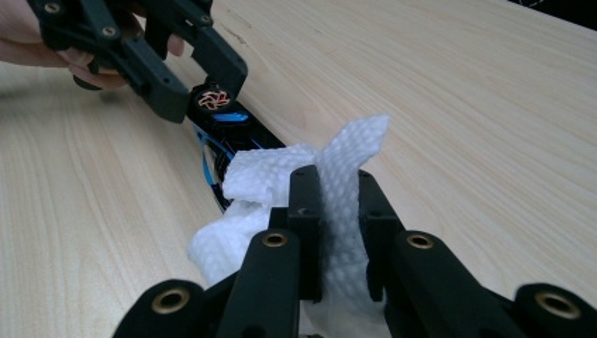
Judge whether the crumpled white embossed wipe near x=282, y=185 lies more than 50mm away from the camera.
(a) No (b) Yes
b
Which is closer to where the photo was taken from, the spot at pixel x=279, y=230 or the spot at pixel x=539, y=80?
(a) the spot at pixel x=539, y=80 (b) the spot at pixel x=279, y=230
b
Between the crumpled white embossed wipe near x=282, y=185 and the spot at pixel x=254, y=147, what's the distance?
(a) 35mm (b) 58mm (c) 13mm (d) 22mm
b
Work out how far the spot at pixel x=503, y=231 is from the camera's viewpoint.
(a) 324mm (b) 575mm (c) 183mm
c
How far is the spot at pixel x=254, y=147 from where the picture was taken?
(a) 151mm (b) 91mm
a
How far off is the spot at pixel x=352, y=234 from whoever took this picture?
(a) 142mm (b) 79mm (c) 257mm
b
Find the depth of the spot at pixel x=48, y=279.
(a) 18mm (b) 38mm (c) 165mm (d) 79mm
c
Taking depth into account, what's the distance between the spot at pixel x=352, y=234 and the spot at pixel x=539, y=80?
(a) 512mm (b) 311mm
b
